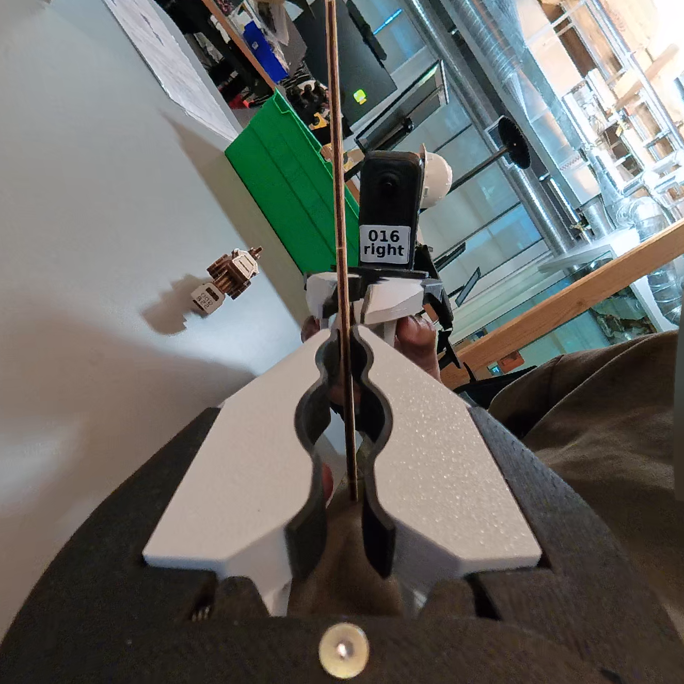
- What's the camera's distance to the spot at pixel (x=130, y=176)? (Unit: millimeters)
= 305
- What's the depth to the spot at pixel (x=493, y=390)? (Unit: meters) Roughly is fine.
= 2.21
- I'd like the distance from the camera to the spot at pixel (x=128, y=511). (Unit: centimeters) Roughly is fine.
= 7
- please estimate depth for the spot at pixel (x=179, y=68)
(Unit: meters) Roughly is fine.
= 0.62
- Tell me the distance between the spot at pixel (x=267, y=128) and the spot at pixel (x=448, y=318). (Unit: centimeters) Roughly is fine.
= 37
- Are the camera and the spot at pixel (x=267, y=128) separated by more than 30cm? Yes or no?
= yes
